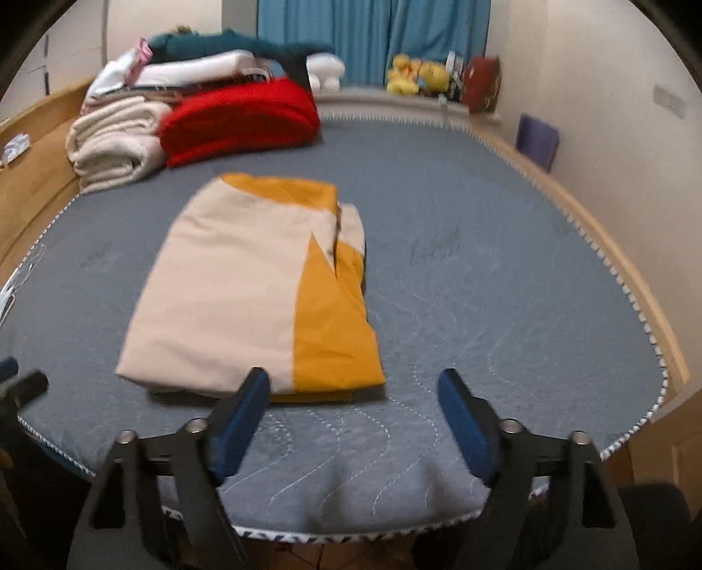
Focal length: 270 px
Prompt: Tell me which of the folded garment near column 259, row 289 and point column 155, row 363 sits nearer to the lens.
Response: point column 155, row 363

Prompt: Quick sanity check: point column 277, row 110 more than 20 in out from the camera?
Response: yes

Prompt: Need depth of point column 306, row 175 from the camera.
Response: 63.9 cm

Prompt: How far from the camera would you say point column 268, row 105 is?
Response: 67.4 cm

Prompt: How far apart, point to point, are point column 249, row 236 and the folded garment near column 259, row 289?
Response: 9.2 cm

